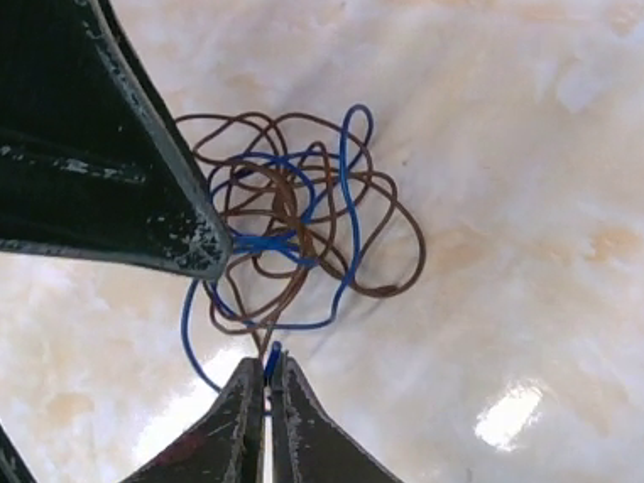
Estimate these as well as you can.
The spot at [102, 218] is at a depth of 0.16 meters.
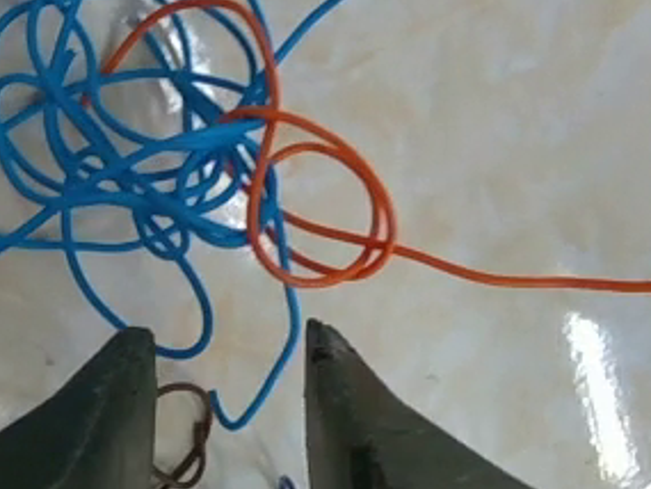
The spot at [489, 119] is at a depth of 0.24 meters.
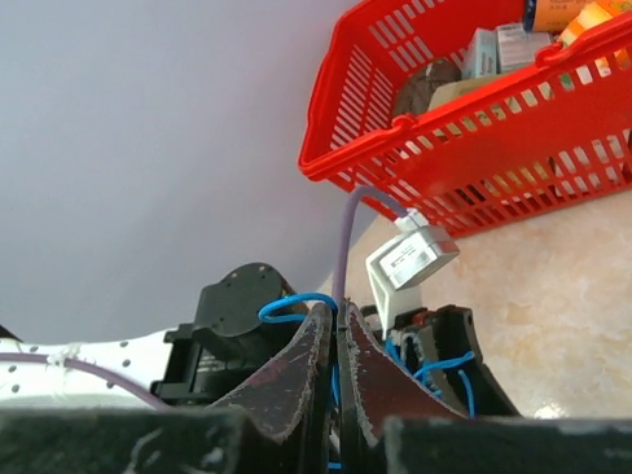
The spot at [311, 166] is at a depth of 0.57 meters.
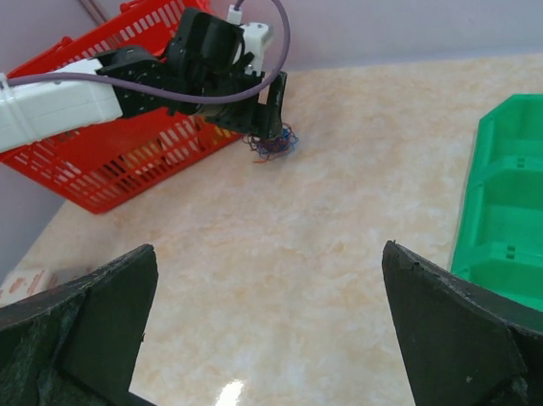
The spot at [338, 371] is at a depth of 0.45 meters.
